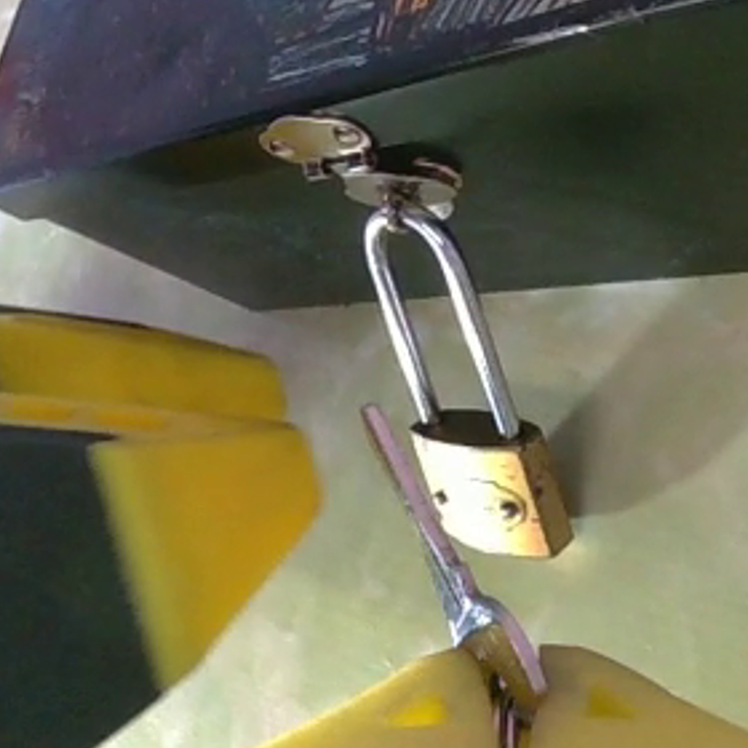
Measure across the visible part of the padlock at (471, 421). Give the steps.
Real size ≈ 7.2 cm
Opposite edges: (393, 204), (519, 553)
Size in pixels = √((519 - 393)² + (553 - 204)²) = 371 px
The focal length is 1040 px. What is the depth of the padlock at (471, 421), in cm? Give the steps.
Depth = focal length × real size / size in pixels = 1040 × 7.2 / 371 = 20.2 cm
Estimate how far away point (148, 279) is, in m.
0.341
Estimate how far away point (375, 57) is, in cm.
15.8
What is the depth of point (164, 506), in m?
0.134
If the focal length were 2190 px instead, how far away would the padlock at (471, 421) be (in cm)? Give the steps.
Depth = focal length × real size / size in pixels = 2190 × 7.2 / 371 = 42.5 cm
